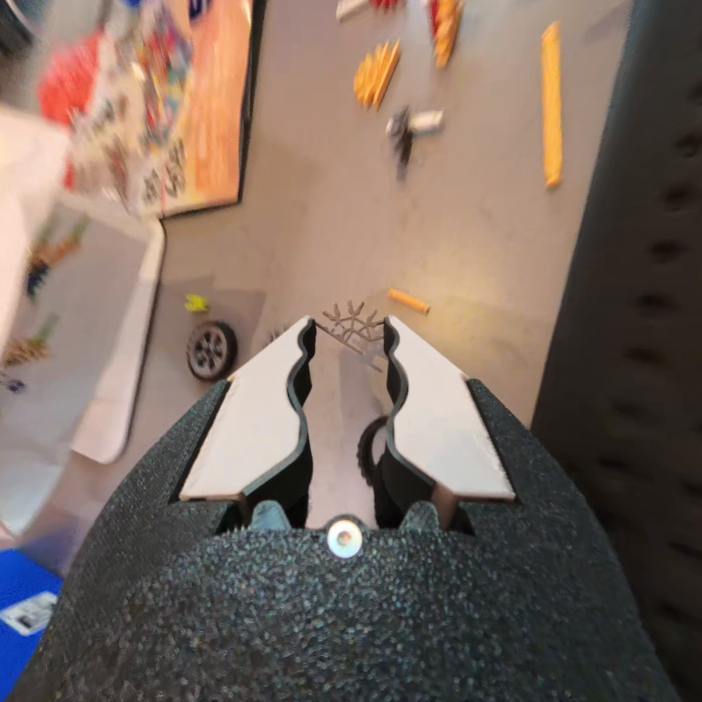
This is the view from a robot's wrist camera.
[request] Work out how far the grey table seen at (342,235) is from the short yellow rod seen at (408,301). In mm, please. Answer in JSON.
[reply] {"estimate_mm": 67}
[request] Depth of the flat grey snowflake-shaped connector seen at (351,328) from the viewer in mm? Answer in JSON.
[reply] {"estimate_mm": 183}
[request] Tell me which of the spoked wheel seen at (211,355) and the long yellow rod seen at (551,106) is more distant from the lens. Answer in JSON.
[reply] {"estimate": "spoked wheel"}
[request] What distance separates the spoked wheel seen at (211,355) from the long yellow rod seen at (551,106) in mm? Answer in JSON.
[reply] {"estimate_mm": 256}
[request] What distance is the dark mat seen at (626,342) from the camera at in mm? Answer in JSON.
[reply] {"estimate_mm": 118}
